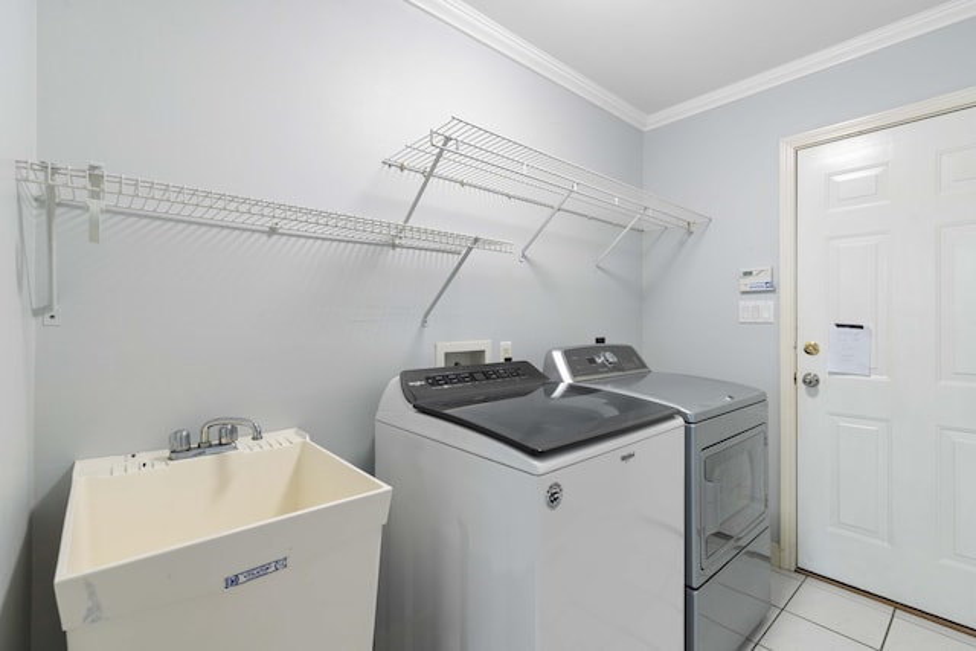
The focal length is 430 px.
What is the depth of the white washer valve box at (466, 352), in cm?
189.2
